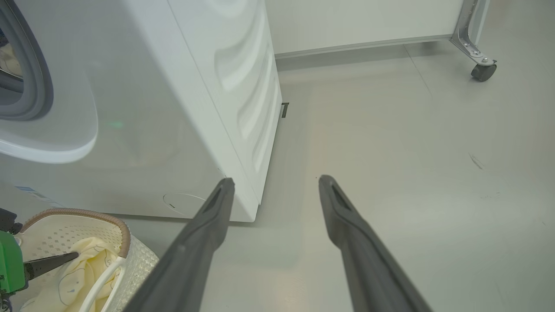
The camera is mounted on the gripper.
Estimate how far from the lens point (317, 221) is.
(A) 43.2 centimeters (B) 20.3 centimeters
(A) 43.2 centimeters
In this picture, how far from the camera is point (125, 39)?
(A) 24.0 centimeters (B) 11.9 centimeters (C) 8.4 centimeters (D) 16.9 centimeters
(D) 16.9 centimeters
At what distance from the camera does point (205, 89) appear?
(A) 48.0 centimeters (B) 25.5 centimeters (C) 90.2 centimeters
(B) 25.5 centimeters
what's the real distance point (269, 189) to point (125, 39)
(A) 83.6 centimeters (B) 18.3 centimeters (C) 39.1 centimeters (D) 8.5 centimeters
(C) 39.1 centimeters
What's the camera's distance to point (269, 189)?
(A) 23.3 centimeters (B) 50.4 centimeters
(B) 50.4 centimeters
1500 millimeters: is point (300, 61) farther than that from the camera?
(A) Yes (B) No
(B) No
